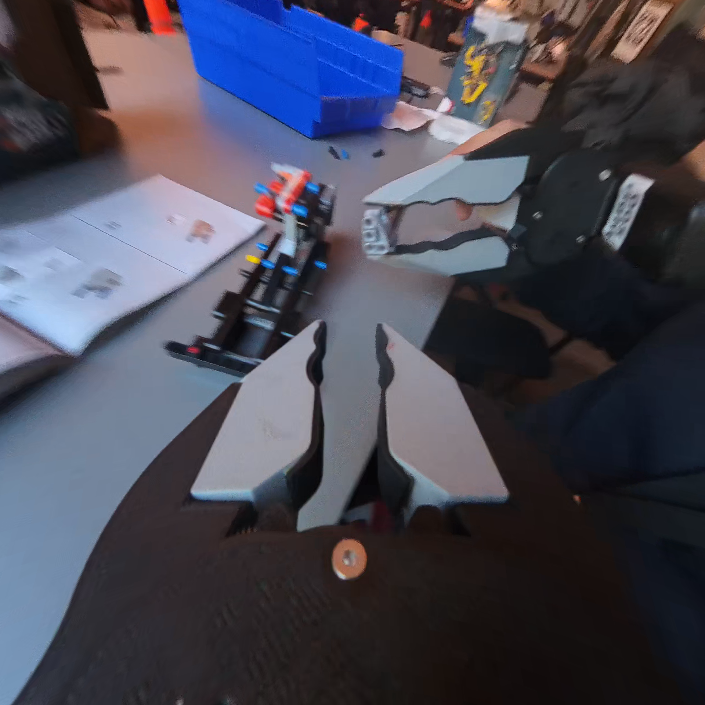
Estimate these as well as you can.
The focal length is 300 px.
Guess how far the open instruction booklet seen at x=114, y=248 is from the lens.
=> 23.5 cm
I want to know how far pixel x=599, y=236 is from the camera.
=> 20.7 cm
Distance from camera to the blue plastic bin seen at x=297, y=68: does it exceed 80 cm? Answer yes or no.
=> No
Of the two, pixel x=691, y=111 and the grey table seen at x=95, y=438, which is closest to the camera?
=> The grey table seen at x=95, y=438
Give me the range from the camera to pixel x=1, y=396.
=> 15.3 cm
